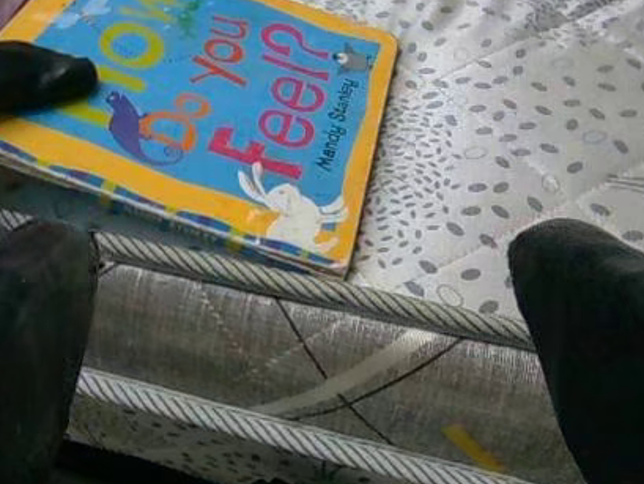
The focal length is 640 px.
- At what distance from the camera does pixel x=122, y=292 appear? Reply in plain English.
- By my estimate, pixel x=122, y=292 is 27.5 centimeters from the camera.
- At what distance from the camera does pixel x=290, y=137 appear? Reply in plain English.
- By my estimate, pixel x=290, y=137 is 31.1 centimeters from the camera.
- At what distance from the camera does pixel x=304, y=306 appear? Reply in plain English.
- By my estimate, pixel x=304, y=306 is 26.8 centimeters from the camera.
- At what distance from the camera does pixel x=506, y=212 appear? Reply in plain English.
- By my estimate, pixel x=506, y=212 is 29.7 centimeters from the camera.
- At what distance from the camera does pixel x=377, y=442 appear? Reply in plain English.
- By my estimate, pixel x=377, y=442 is 28.4 centimeters from the camera.
- At what distance from the camera does pixel x=279, y=223 appear? Reply in plain English.
- By my estimate, pixel x=279, y=223 is 28.2 centimeters from the camera.
